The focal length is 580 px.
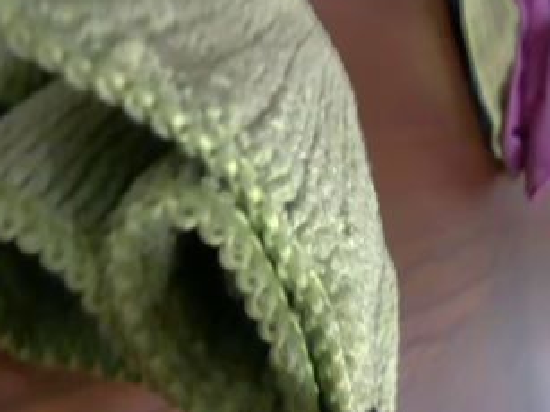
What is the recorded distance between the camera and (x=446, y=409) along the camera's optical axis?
1.087 feet

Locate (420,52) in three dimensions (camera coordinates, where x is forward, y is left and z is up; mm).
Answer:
(349, -89, 94)

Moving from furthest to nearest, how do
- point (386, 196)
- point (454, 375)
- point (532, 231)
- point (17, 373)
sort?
1. point (532, 231)
2. point (454, 375)
3. point (386, 196)
4. point (17, 373)

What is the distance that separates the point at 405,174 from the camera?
0.310 meters

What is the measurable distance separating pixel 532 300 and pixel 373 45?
383mm

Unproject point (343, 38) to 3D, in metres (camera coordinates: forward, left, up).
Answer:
(0.263, -0.031, 0.077)

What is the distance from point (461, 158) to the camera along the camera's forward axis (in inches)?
15.79

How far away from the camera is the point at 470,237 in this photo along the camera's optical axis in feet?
1.312

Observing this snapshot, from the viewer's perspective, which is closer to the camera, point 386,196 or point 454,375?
point 386,196

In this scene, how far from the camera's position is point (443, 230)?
35.3 cm

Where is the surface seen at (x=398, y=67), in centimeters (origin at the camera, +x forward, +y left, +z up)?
(31.8, -6.9, 7.7)

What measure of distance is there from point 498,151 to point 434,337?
20.2 cm

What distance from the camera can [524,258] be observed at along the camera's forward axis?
1.779 feet

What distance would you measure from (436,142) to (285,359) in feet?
1.015

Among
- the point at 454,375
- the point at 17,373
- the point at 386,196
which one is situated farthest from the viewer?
the point at 454,375

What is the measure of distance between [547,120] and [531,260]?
0.686 feet

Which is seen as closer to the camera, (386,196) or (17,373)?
(17,373)

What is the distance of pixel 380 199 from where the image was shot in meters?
0.280

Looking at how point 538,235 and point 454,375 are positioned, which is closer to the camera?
point 454,375

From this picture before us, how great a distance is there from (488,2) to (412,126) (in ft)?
0.446

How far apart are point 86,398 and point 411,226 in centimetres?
21.3

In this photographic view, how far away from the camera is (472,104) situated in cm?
43.8

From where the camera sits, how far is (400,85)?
0.318 meters
